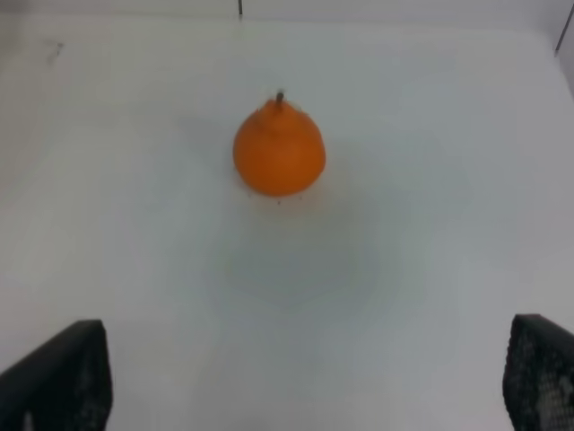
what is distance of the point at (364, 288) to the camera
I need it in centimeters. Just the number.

40.8

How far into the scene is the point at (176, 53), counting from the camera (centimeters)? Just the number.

61.7

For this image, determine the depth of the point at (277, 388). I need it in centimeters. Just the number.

36.3

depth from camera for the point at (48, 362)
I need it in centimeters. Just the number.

9.8

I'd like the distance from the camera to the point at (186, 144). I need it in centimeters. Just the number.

52.0

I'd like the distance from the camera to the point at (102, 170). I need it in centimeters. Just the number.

49.3

